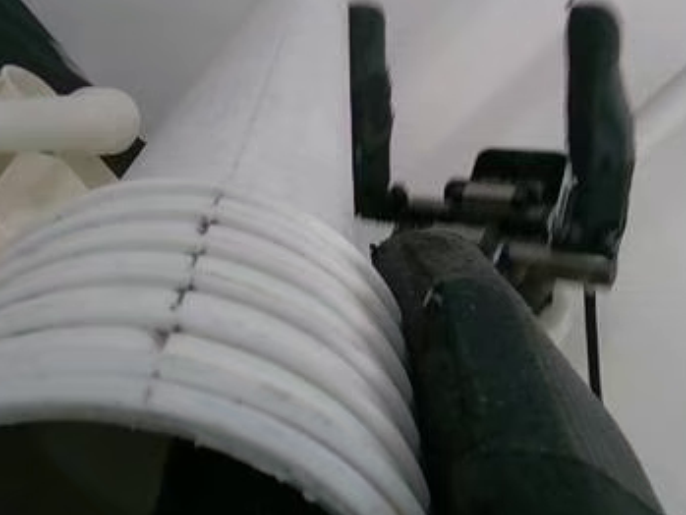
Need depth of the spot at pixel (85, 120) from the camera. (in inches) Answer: ~20.3 in.
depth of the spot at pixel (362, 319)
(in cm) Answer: ~6.8 cm.
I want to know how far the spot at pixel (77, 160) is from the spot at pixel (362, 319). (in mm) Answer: ~498 mm.
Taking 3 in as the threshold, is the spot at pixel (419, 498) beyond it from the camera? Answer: No.
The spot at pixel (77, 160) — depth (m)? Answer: ~0.528 m.
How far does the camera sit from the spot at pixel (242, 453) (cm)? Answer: ~5.5 cm.
